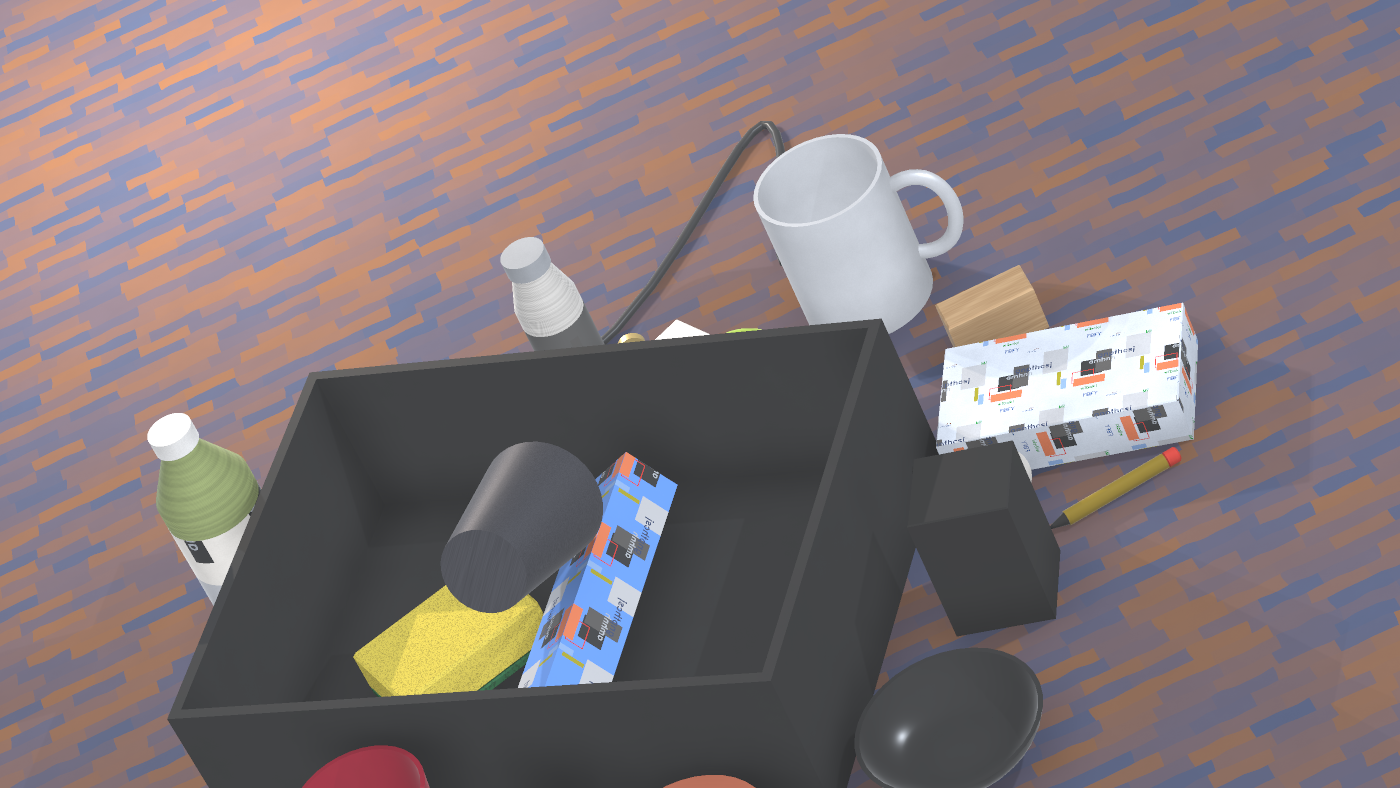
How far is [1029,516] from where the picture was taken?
3.027 metres

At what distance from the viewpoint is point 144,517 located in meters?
3.424

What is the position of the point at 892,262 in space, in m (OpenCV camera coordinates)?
(0.124, -0.085, 3.264)

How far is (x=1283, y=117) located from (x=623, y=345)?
1.550 feet

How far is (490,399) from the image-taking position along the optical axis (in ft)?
10.629

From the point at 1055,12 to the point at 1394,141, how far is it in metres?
0.318

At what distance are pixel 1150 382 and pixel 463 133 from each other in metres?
0.696

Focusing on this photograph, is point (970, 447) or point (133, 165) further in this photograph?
point (133, 165)

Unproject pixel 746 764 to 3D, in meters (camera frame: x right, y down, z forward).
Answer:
(0.027, 0.217, 2.970)

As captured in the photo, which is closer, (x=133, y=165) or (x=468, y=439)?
(x=468, y=439)

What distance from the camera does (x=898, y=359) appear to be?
3131mm

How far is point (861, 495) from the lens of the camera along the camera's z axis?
3058mm

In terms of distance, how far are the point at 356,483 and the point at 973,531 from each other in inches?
19.45

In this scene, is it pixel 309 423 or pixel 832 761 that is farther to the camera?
pixel 309 423

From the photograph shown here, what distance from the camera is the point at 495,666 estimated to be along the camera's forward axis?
316.2 cm

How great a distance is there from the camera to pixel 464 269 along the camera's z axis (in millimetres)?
3500

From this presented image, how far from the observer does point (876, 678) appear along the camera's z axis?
3.056 meters
